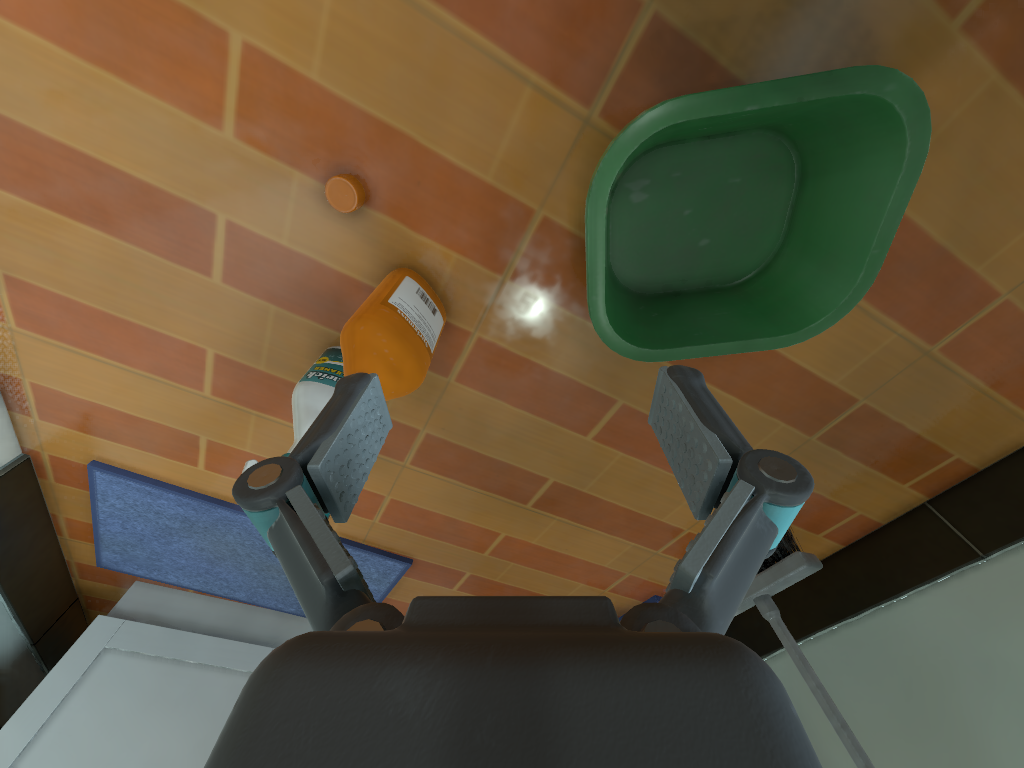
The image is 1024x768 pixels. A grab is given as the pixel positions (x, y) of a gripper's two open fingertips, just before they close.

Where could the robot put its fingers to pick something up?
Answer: [[334, 165], [361, 218]]

